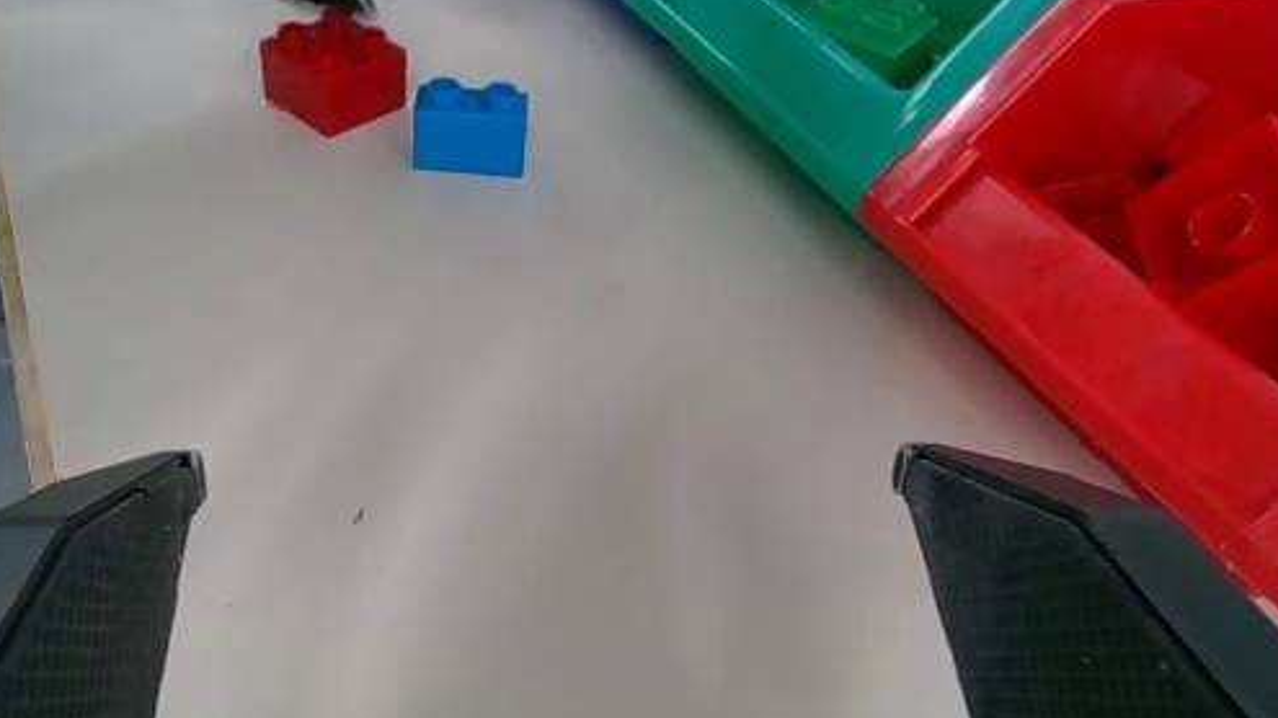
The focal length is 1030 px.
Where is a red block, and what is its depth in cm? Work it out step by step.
Location: (331, 71)
Endpoints: (263, 92), (405, 54)
Apparent size = √((405 - 263)² + (92 - 54)²) = 147 px
True size ≈ 4.5 cm
Distance = focal length · true size / apparent size = 1030 · 4.5 / 147 = 31.5 cm
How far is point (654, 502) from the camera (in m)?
0.21
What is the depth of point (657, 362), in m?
0.24
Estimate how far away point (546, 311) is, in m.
0.25
